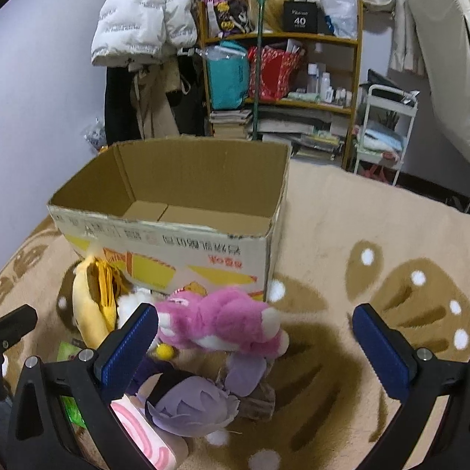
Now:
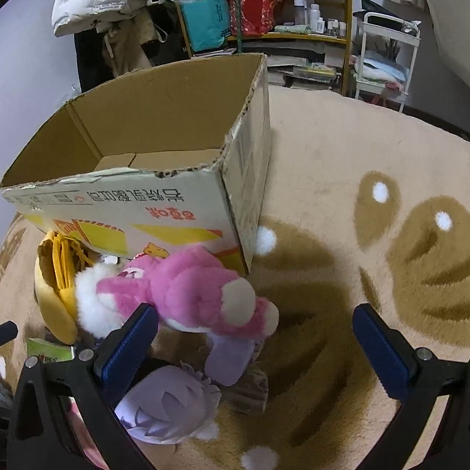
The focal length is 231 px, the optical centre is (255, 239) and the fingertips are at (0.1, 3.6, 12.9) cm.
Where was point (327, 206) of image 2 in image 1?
[325, 266]
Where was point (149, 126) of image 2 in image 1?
[186, 186]
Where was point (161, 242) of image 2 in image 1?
[206, 281]
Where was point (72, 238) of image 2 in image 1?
[115, 266]
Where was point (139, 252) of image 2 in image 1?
[180, 288]
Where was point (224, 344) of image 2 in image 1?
[243, 362]
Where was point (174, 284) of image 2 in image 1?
[224, 309]
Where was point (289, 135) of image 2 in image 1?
[298, 206]
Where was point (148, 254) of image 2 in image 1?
[188, 290]
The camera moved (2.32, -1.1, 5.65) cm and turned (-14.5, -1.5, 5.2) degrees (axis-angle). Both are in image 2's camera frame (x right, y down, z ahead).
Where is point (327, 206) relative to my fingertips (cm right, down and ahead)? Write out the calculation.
Match in image 1: (325, 266)
Lens distortion: small
Corrected for the turn = (325, 266) rotated by (14.5, 1.5, -5.2) degrees = (332, 200)
Parallax in y = 200 - 206 = -6 px, too small to triangulate
Depth by eye ≈ 19.8 cm
Right of the camera ≈ 6.5 cm
Down from the camera ≈ -2.9 cm
From the fingertips = (right, down, depth) - fingertips = (6.5, -2.9, 19.8) - (0.1, 3.6, 12.9) = (6.4, -6.5, 6.9) cm
Between the fingers? no
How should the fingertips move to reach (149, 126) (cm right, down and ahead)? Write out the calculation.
Match in image 1: (186, 186)
Lens distortion: too large to triangulate
Depth by eye ≈ 21.9 cm
Right of the camera ≈ -12.0 cm
Down from the camera ≈ -12.7 cm
From the fingertips = (right, down, depth) - fingertips = (-12.0, -12.7, 21.9) - (0.1, 3.6, 12.9) = (-12.1, -16.3, 9.0) cm
Between the fingers? no
